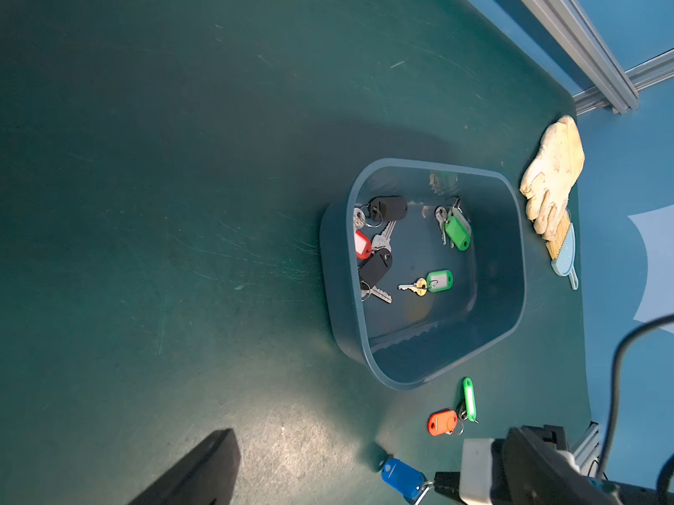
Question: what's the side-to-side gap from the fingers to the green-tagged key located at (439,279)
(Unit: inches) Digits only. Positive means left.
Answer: -3.1

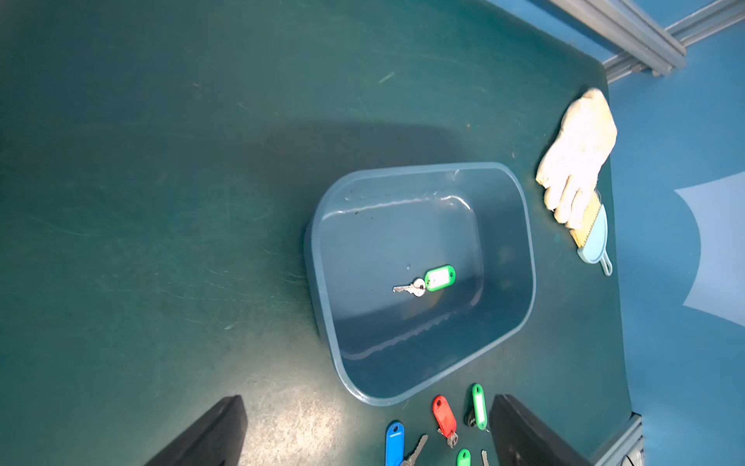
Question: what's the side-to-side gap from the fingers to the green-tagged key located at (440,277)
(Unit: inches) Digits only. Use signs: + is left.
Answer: -3.3

